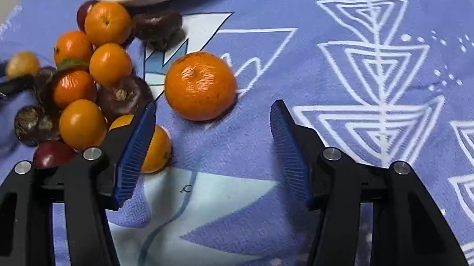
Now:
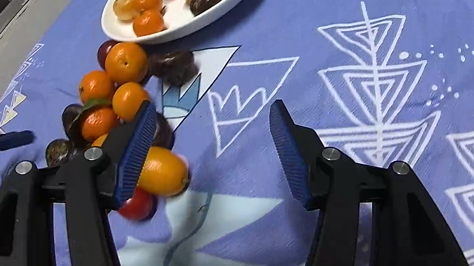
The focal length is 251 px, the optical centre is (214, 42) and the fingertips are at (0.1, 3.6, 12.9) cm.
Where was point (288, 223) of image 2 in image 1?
[283, 209]
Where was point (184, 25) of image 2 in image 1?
out of view
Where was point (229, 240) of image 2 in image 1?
[217, 226]
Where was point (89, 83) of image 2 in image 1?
[66, 44]
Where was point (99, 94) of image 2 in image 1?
[75, 55]
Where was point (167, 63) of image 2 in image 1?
[152, 24]
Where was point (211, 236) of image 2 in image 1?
[197, 221]
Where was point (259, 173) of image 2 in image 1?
[251, 150]
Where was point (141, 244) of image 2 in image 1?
[117, 229]
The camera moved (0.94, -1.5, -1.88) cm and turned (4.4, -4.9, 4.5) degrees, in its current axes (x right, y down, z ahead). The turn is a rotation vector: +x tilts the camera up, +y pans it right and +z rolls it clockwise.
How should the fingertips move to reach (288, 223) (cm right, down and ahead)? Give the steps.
Same point in image 1: (283, 209)
Lens distortion: large, but it has little effect on this depth
With the camera's turn undone = (283, 209) rotated by (-4.4, 4.9, -4.5) degrees = (326, 237)
Parallax in x = 326 − 288 = 38 px
Pixels from centre = 326 − 214 = 112 px
Depth = (focal length × move right − pixels from centre × move ahead) ÷ parallax = (251 × 0.94 − 112 × (-1.88)) ÷ 38 = (235.94 − (-210.56)) ÷ 38 = 446.5 ÷ 38 = 11.8 cm
Right of the camera ≈ 4.5 cm
Down from the camera ≈ 11.0 cm
Offset = (right, down, depth) − fingertips = (4.5, 11.0, 11.8) − (0.1, 3.6, 12.9) = (4.4, 7.4, -1.1) cm
If I closed now, would that point be between the fingertips? no
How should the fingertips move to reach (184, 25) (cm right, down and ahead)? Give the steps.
Same point in image 1: out of view, so can't triangulate
Depth by eye ≈ 24.3 cm
Right of the camera = (x − centre x) × depth ÷ focal length = (184 − 214) × 24.3 ÷ 251 = -2.9 cm
Down from the camera = (y − centre y) × depth ÷ focal length = (25 − 42) × 24.3 ÷ 251 = -1.6 cm
Offset = (right, down, depth) − fingertips = (-2.9, -1.6, 24.3) − (0.1, 3.6, 12.9) = (-3.0, -5.2, 11.4) cm
If I closed now, would that point be between the fingertips? no
